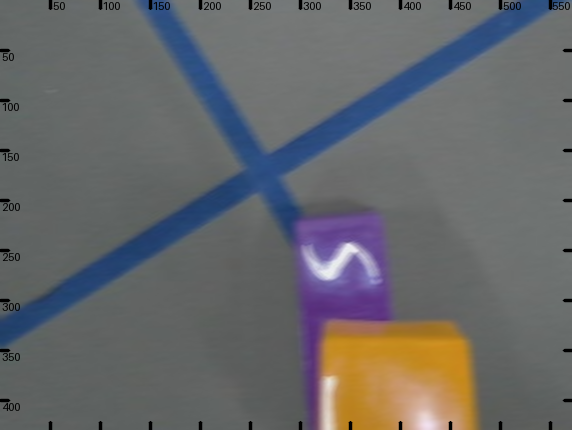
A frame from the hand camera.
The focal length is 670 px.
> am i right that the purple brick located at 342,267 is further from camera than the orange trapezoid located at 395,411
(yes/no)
yes
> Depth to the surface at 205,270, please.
10.4 in
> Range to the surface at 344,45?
9.9 in
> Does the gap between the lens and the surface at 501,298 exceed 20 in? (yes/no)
no
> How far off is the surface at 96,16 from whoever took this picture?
10.1 in
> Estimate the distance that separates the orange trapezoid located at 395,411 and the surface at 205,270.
5.0 in
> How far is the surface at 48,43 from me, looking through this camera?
10.2 in
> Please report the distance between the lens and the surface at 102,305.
10.5 in
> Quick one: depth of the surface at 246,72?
10.0 in
